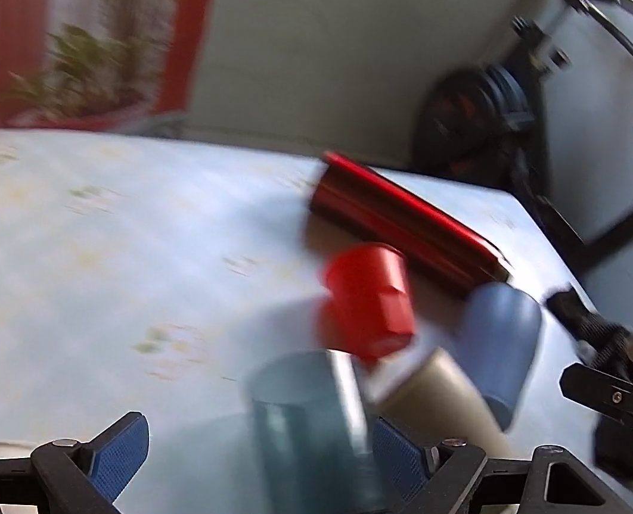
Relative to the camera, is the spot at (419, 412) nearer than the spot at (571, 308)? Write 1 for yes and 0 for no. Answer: 1
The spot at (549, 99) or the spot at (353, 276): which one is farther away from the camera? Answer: spot at (549, 99)
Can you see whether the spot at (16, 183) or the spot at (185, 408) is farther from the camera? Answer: spot at (16, 183)
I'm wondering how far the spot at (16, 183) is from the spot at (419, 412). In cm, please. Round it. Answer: 37
